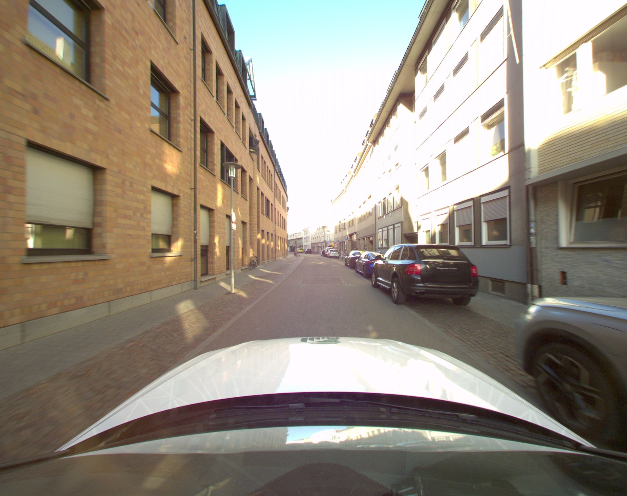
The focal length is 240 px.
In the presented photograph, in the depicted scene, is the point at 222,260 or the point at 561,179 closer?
the point at 561,179

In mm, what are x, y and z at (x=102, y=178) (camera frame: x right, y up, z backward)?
(-5098, 1660, -5850)

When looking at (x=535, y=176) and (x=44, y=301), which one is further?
(x=535, y=176)

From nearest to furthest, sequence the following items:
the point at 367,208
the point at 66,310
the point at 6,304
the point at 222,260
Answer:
the point at 6,304, the point at 66,310, the point at 222,260, the point at 367,208

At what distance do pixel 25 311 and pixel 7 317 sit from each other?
9.4 inches

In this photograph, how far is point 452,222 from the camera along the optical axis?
981cm

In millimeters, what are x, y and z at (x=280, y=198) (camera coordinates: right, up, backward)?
(-5390, 7896, -38571)

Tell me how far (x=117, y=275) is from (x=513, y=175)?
35.7 ft

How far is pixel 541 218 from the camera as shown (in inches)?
230

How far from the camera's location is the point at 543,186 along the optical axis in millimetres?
5768

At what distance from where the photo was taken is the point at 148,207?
7.12m

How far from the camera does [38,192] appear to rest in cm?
467

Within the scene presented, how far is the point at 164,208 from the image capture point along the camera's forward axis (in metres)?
8.32

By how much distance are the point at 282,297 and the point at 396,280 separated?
3467 millimetres

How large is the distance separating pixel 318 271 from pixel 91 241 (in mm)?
11537

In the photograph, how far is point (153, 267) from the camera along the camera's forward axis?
289 inches

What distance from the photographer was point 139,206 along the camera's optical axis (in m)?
6.78

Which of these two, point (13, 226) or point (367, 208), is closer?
point (13, 226)

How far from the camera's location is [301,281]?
1141 cm

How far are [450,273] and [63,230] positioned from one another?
29.2 ft

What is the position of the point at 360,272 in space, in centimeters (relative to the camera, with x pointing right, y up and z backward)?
(293, -154, -1495)

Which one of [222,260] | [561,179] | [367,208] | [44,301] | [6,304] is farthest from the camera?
[367,208]

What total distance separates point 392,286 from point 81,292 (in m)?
7.42
